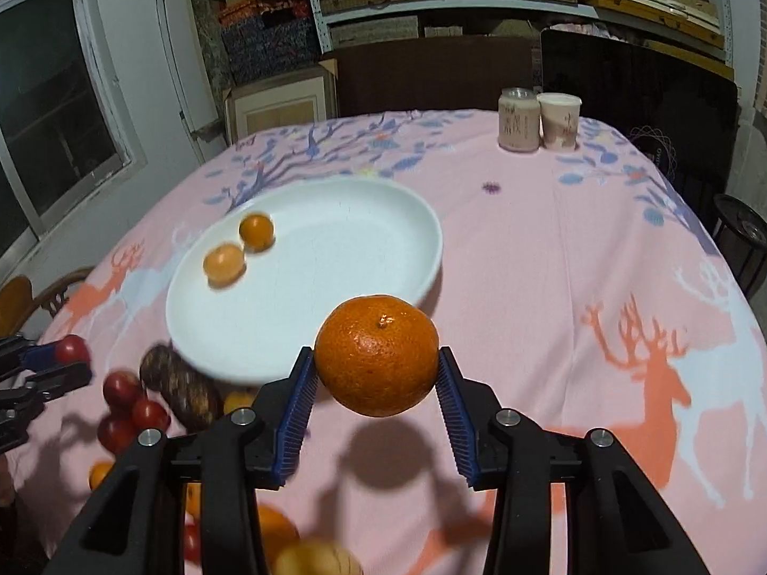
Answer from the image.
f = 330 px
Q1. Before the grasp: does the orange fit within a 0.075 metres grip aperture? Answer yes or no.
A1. Yes

